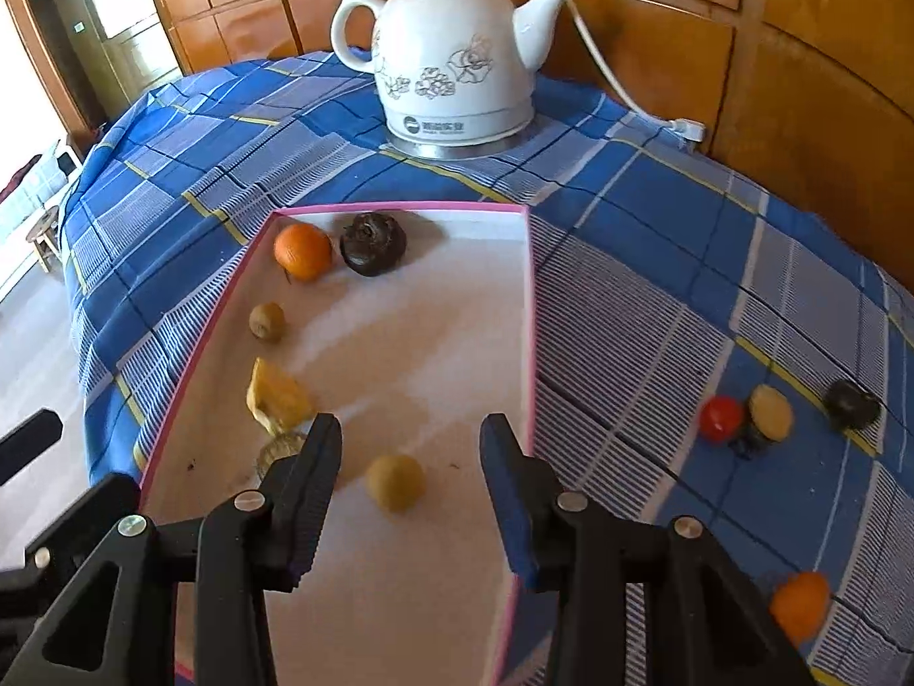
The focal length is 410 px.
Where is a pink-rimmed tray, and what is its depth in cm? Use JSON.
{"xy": [402, 612], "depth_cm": 14.7}
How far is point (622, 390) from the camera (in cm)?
19.8
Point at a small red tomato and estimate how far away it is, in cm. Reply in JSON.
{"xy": [720, 418], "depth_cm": 16.1}
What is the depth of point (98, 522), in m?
0.09
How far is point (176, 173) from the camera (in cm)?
45.5
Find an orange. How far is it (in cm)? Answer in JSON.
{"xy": [303, 245], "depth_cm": 26.4}
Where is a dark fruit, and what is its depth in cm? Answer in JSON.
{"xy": [372, 243], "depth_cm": 25.7}
